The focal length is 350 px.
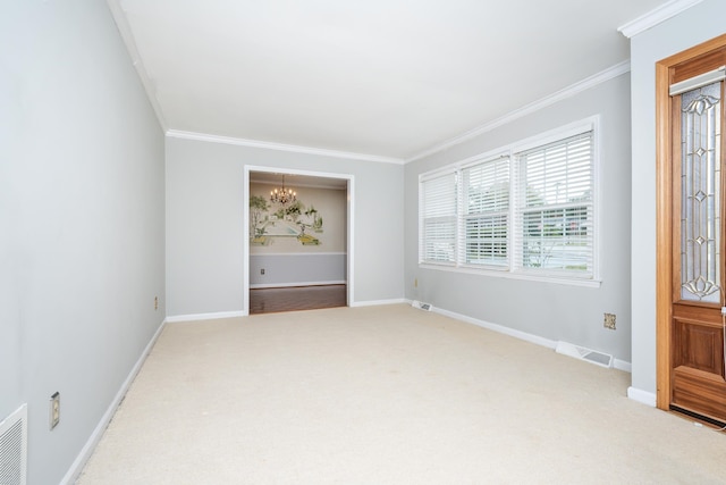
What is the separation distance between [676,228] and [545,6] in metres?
1.60

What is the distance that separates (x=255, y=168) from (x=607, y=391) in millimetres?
4705

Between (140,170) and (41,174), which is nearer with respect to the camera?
(41,174)

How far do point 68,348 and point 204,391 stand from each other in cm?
112

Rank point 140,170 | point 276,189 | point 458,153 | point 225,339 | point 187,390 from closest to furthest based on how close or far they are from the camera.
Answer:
point 187,390
point 140,170
point 225,339
point 458,153
point 276,189

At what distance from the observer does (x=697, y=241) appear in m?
2.06

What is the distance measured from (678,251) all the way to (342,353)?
103 inches

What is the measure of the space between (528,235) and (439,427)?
2579 mm

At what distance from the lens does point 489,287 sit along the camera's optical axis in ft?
13.9

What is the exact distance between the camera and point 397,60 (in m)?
2.80

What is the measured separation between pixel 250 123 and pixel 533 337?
4.06m

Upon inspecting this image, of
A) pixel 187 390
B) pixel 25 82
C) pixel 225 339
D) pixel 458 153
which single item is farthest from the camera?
pixel 458 153

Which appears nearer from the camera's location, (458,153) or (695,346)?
(695,346)

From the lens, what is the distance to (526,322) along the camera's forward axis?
3.74 meters

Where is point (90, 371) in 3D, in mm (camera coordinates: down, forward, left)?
(652, 1744, 1376)

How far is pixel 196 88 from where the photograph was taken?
10.7 feet

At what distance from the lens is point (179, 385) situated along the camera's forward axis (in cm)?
252

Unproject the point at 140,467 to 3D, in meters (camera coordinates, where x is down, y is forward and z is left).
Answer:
(1.04, 1.60, 1.03)

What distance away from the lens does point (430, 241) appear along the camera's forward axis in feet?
17.9

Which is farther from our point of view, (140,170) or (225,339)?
(225,339)

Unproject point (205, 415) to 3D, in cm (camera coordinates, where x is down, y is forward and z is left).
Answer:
(104, 209, 95)

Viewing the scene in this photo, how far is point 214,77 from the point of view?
3072mm

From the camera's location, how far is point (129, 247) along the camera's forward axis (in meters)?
2.55
